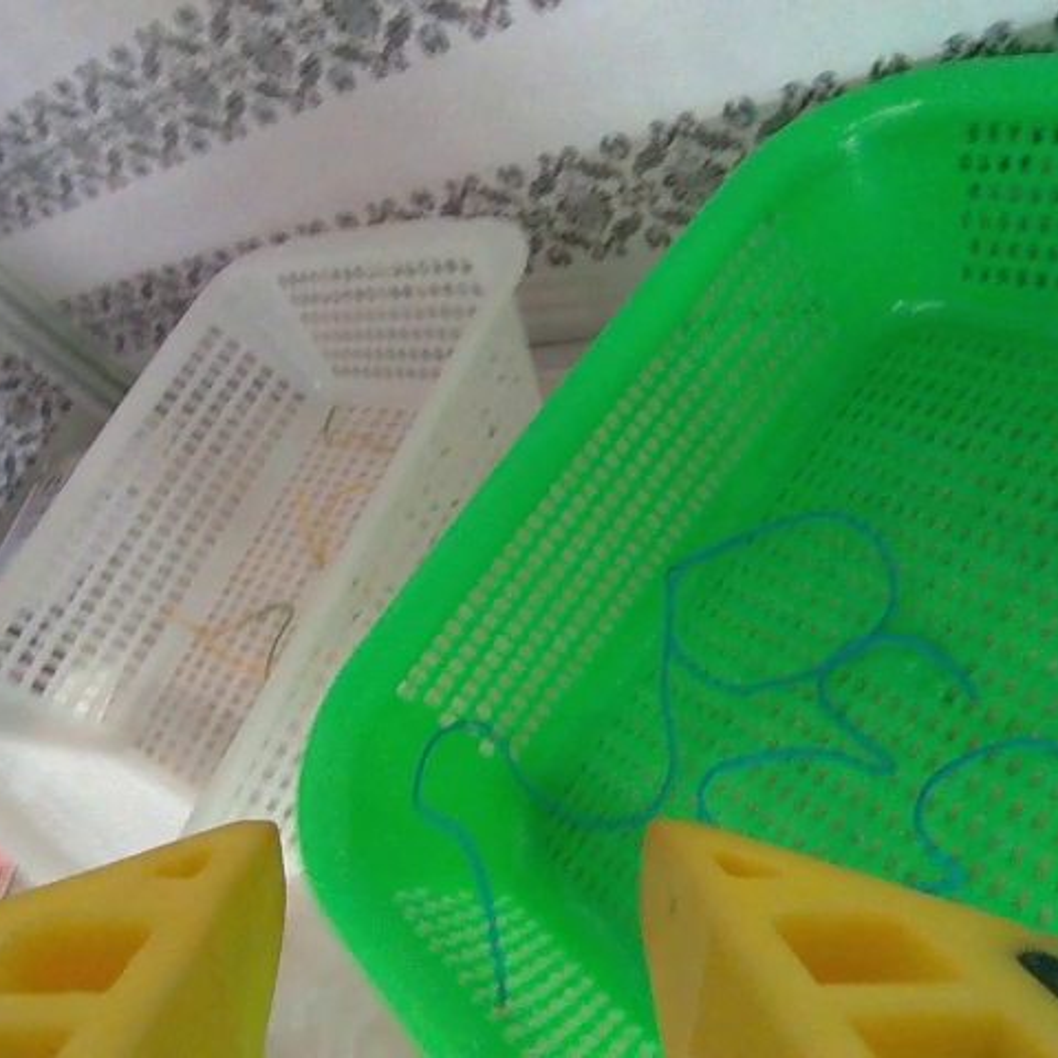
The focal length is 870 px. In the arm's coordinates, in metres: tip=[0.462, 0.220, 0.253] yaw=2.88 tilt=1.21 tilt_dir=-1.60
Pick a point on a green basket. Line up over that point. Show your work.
Green basket: at (481, 662)
Going straight down, the gripper lands: below the image
Gap right in the image ≈ -0.096 m
Gap up in the image ≈ 0.145 m
Image right, in the arm's axes = (cos(yaw), sin(yaw)) = (cos(2.88), sin(2.88)) = (-0.966, 0.259)
Image up, in the arm's axes = (-sin(yaw), cos(yaw)) = (-0.259, -0.966)
Move = gap right × image right + gap up × image up = -0.096 × (-0.966, 0.259) + 0.145 × (-0.259, -0.966) = (0.055, -0.165) m
Goal = tip + move = (0.462, 0.220) + (0.055, -0.165) = (0.517, 0.055) m
Distance to move = √(0.055² + (-0.165)²) = 0.174 m
Lined up already (within 0.02 m)? 0.174 ≥ 0.02, so no
